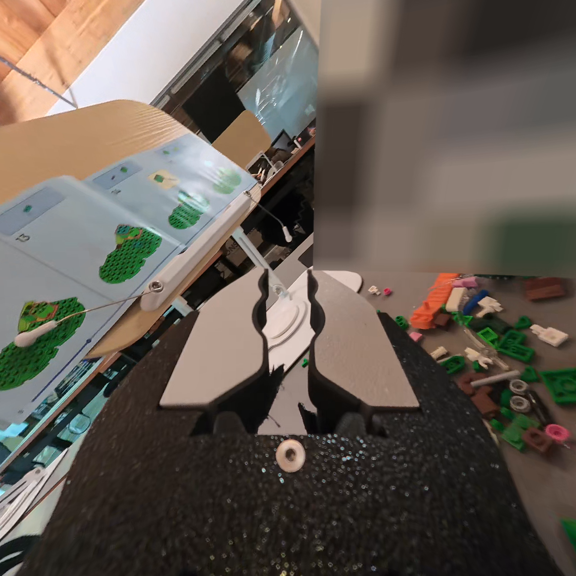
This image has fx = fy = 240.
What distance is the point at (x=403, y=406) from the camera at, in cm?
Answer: about 6 cm
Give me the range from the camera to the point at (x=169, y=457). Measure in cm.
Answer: about 5 cm
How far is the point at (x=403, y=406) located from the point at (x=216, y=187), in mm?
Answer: about 350 mm
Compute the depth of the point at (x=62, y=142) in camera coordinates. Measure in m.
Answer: about 0.26 m
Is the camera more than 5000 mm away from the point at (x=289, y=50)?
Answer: no
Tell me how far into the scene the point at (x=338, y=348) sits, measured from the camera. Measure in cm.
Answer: about 8 cm
